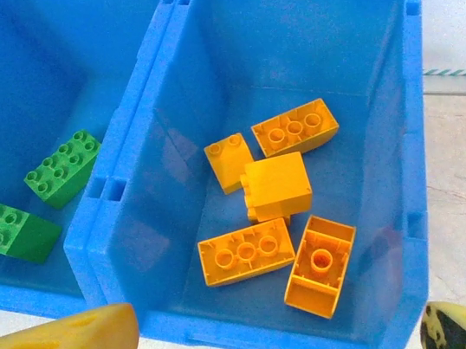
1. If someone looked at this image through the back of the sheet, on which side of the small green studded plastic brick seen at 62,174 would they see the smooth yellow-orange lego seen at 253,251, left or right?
left
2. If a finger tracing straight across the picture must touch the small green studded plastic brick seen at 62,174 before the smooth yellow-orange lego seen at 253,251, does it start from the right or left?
left
